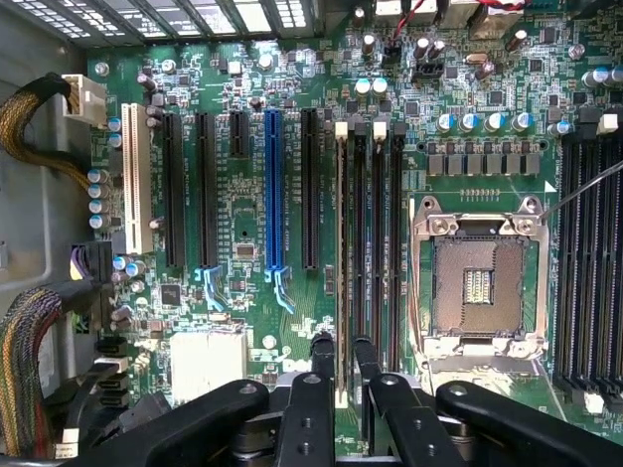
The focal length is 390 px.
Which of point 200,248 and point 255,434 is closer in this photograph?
point 255,434

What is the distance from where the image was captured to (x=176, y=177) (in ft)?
0.76

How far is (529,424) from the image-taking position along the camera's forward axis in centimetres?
8.4

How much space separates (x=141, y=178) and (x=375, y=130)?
0.441ft

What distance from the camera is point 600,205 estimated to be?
21.3 cm

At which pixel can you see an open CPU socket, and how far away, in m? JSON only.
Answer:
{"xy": [478, 284], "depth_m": 0.223}

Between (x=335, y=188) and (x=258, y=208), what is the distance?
0.153 feet

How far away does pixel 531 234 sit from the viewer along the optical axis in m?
0.22

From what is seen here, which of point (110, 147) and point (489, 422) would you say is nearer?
point (489, 422)

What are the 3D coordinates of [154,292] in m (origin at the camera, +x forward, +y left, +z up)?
(0.241, 0.097, -0.037)

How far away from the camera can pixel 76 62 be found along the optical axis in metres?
0.23

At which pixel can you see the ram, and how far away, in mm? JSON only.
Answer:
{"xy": [342, 243], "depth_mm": 226}

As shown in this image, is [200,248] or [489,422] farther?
[200,248]

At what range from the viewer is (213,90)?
0.23 m

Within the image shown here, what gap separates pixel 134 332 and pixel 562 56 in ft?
0.97

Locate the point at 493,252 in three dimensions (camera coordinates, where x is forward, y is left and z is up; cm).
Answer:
(22.0, -10.3, -1.1)

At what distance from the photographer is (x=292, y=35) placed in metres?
0.22

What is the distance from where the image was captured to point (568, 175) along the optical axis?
21.1 centimetres

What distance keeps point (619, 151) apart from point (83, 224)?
30.8 centimetres
